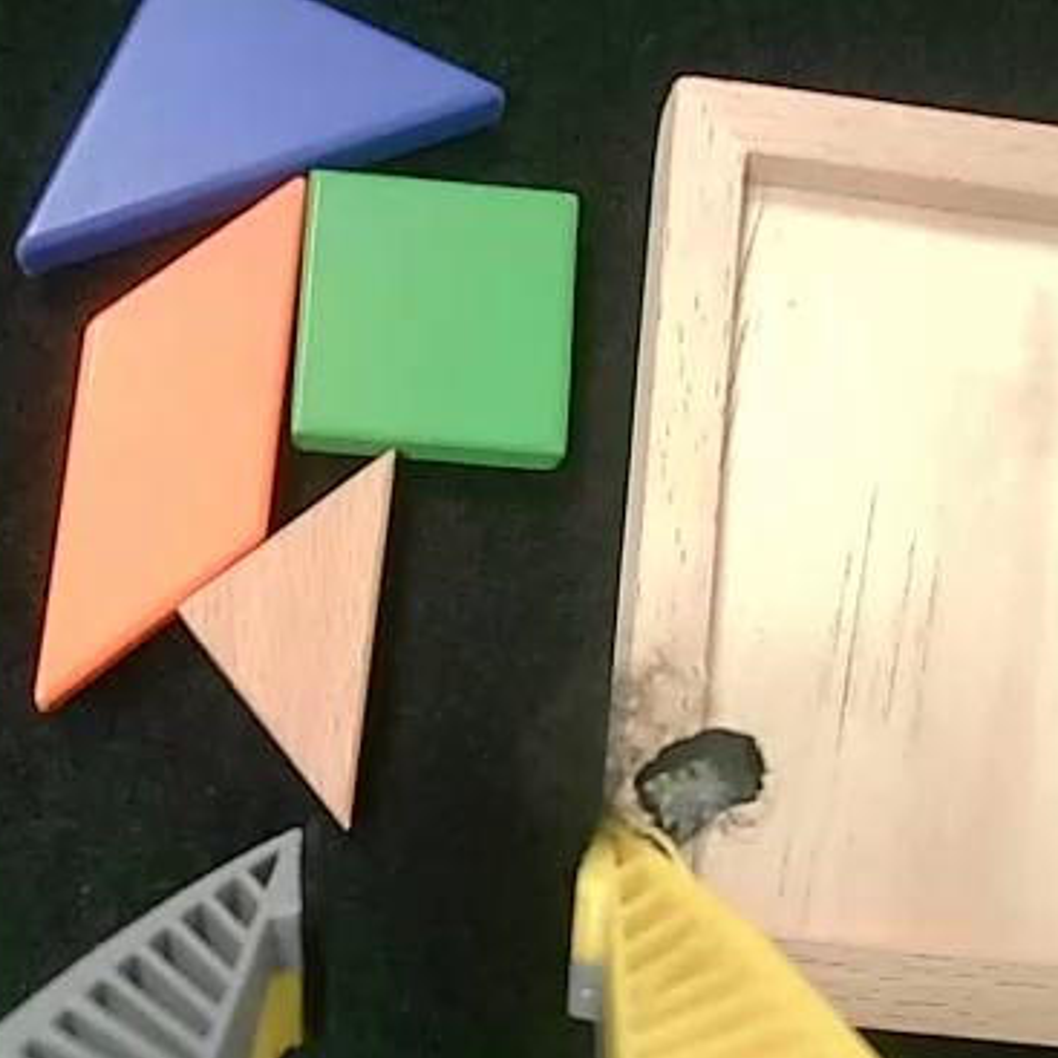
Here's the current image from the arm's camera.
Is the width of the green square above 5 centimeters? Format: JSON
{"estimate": false}

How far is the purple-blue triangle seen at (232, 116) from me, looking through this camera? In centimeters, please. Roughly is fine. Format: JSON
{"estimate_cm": 17}

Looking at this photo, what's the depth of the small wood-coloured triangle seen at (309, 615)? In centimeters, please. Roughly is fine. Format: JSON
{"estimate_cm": 16}

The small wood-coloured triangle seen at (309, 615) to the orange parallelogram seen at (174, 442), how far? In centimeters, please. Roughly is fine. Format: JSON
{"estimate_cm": 3}

